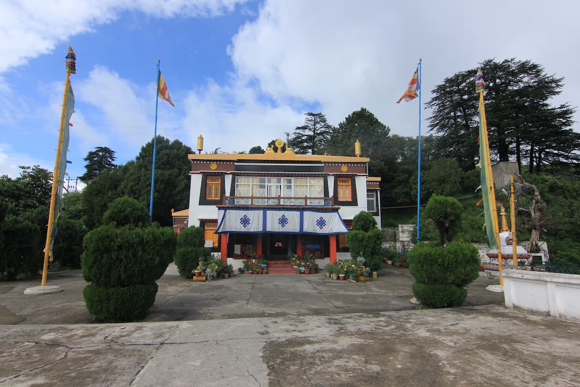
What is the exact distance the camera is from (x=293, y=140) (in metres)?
51.1

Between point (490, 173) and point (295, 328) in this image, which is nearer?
point (295, 328)

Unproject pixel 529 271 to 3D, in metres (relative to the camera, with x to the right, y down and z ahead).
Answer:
(5.43, 1.77, 6.54)

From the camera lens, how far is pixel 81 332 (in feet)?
17.1

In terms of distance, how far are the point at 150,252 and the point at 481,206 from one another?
27.3m

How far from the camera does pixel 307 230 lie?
19031 mm

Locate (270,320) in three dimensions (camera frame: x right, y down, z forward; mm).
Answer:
(-402, 2681, 6090)

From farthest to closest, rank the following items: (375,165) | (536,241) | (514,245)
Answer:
(375,165), (536,241), (514,245)

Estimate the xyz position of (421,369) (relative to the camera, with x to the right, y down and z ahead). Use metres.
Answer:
(1.61, 2.14, 3.53)

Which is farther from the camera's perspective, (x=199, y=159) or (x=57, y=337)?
(x=199, y=159)

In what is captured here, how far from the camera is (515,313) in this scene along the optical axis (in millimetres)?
6371

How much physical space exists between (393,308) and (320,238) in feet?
42.6

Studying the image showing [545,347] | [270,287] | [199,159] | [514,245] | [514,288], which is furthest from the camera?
[199,159]

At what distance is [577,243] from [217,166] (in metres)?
24.0

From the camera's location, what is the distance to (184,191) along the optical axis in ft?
118

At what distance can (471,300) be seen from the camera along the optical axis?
923 centimetres

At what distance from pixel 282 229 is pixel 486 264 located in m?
11.9

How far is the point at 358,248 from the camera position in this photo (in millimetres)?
16203

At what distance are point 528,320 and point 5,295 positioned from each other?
15.1 m

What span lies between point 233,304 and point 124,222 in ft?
12.9

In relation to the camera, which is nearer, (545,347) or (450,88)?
(545,347)

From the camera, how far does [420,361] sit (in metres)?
3.76

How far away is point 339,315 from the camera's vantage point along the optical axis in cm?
679
